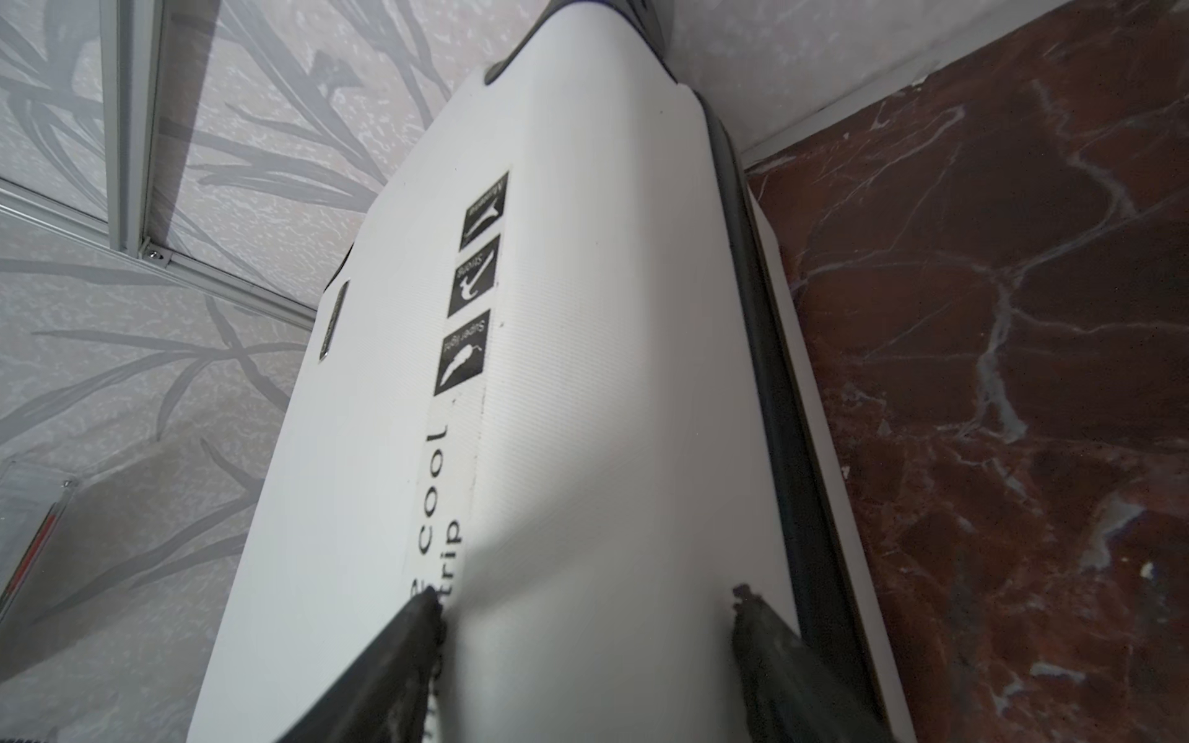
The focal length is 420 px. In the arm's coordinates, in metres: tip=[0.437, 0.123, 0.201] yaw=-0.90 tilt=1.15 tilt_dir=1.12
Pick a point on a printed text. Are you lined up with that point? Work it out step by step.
Printed text: at (432, 490)
Spot straight below the gripper: (574, 614)
Offset right in the image ~ -0.037 m
Offset up in the image ~ 0.029 m
Image right, in the arm's axes = (cos(yaw), sin(yaw)) = (cos(-0.90), sin(-0.90)) = (0.622, -0.783)
Image up, in the arm's axes = (-sin(yaw), cos(yaw)) = (0.783, 0.622)
Move = offset right * image right + offset up * image up = -0.037 * (0.622, -0.783) + 0.029 * (0.783, 0.622) = (0.000, 0.047) m
Goal = tip + move = (0.437, 0.123) + (0.000, 0.047) = (0.437, 0.170) m
Distance to move = sqrt(0.000**2 + 0.047**2) = 0.047 m
Lined up (within 0.02 m)? 0.047 >= 0.02, so no
